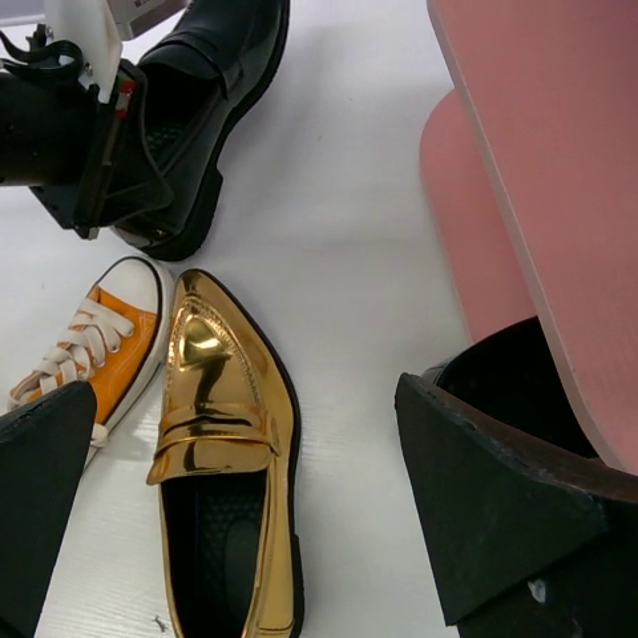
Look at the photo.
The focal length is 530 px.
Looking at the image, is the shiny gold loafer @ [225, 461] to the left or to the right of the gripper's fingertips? Left
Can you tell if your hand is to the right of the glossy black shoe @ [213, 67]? Yes
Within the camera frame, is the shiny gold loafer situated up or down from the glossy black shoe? Down
